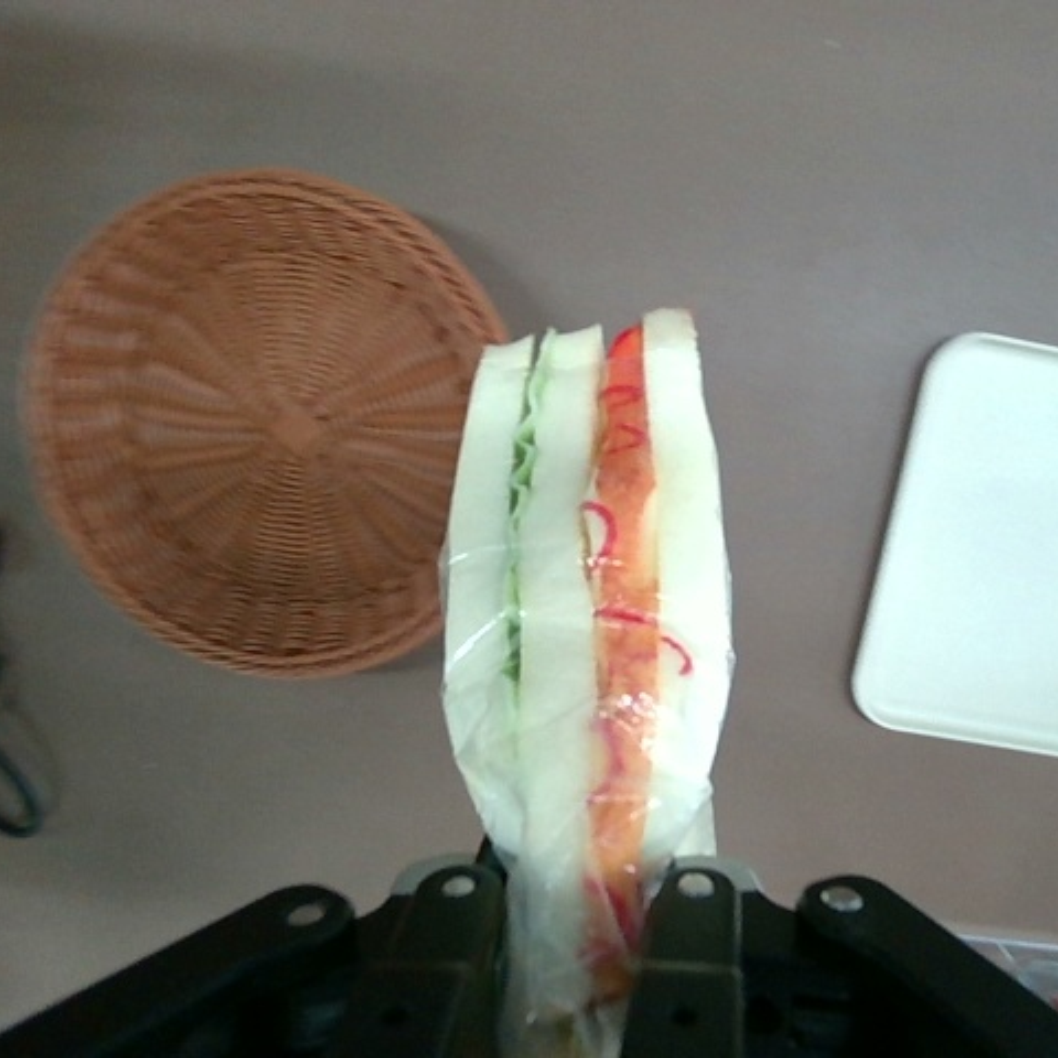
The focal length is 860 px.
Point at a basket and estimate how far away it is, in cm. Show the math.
Pixel: (254, 353)
Edge pixels: (199, 654), (304, 174)
Size in pixels = √((304 − 199)² + (654 − 174)²) = 491 px
Real size ≈ 28.9 cm
Depth = focal length × real size / size in pixels = 860 × 28.9 / 491 = 50.6 cm
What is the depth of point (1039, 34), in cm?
50.8
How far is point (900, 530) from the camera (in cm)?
55.9
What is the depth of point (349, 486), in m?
0.541
